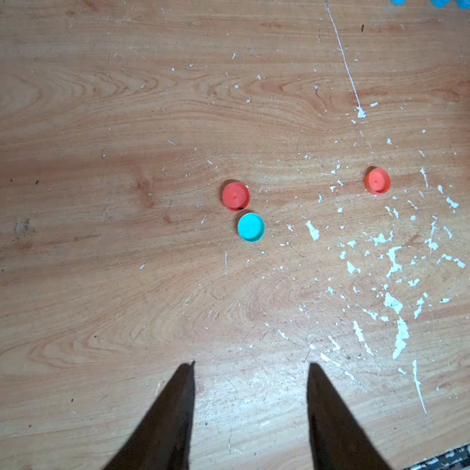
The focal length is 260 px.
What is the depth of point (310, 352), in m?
0.25
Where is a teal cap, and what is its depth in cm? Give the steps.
Pixel: (251, 226)
Edge pixels: (238, 221), (264, 234)
Size in pixels = sqrt((264 - 238)**2 + (234 - 221)**2) = 29 px
Physical size ~ 2.8 cm
Distance from the camera = focal length * physical size / size in pixels = 260 * 2.8 / 29 = 25.1 cm
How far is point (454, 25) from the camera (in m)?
0.34
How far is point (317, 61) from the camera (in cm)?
29.3
